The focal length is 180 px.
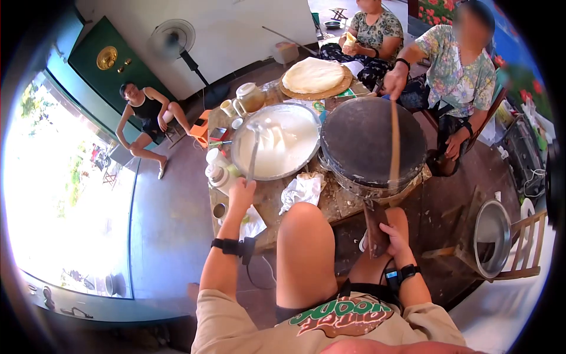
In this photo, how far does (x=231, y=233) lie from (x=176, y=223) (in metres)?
1.692

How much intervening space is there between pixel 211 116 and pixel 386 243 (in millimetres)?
1181

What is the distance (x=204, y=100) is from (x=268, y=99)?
5.196 feet

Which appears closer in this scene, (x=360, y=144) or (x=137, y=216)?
(x=360, y=144)

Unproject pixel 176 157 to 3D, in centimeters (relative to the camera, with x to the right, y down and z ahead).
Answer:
(-132.5, -33.6, 192.5)

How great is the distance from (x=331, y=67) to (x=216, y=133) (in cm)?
78.9

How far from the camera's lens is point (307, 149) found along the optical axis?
0.690 meters

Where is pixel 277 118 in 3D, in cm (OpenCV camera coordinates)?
(-3.3, -28.7, 75.2)

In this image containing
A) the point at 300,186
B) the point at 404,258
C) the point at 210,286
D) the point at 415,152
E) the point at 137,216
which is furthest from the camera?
the point at 137,216

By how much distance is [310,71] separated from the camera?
906mm

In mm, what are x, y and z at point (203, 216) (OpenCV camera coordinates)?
(-831, 331, 1706)

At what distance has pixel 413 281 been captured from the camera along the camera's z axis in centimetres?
32.9

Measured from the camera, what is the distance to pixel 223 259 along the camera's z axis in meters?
0.359

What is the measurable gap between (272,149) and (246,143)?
139 mm

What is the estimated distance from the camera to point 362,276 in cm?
46.2

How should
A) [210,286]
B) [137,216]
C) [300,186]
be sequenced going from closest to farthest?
[210,286], [300,186], [137,216]

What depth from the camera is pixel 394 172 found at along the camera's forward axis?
18.08 inches

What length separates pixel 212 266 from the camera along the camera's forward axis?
1.129 feet

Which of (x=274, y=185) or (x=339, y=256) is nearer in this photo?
(x=274, y=185)

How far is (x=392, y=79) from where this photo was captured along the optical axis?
1.515 feet

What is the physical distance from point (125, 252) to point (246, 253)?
2791mm

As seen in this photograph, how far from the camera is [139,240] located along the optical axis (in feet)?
5.618
